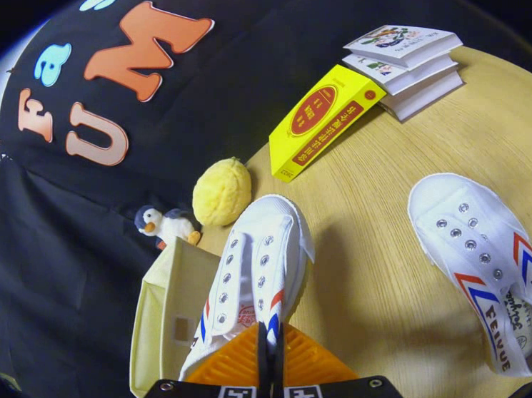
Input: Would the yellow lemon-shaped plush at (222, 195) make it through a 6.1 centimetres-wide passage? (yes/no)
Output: No.
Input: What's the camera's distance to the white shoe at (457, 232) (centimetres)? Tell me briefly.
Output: Somewhere near 14.8 centimetres.
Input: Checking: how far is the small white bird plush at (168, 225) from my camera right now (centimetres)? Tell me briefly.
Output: Looks like 68.5 centimetres.
